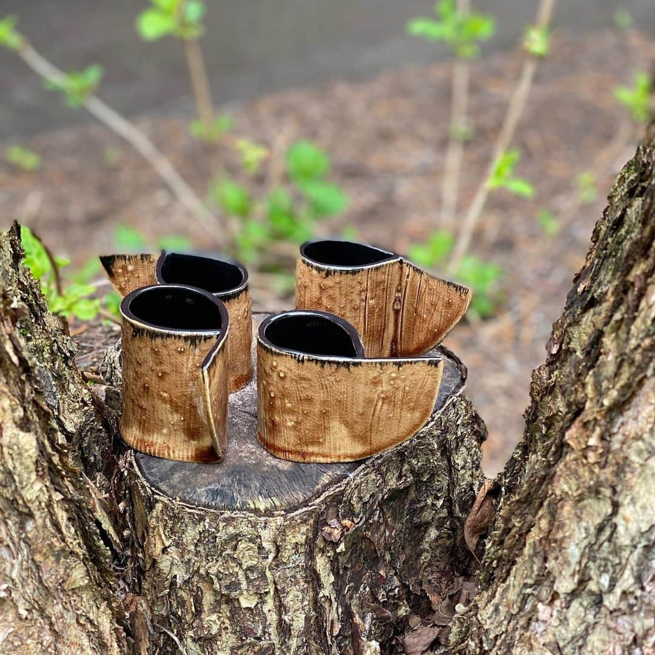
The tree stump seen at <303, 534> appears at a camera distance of 64.6 cm.
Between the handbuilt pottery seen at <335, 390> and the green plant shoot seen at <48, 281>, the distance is 31.0 cm.
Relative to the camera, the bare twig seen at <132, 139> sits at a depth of 142.1 cm.
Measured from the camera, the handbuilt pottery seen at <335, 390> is 64.8 cm away.
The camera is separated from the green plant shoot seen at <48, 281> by 85.2 cm.
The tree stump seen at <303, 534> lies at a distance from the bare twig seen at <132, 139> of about 89.1 cm.
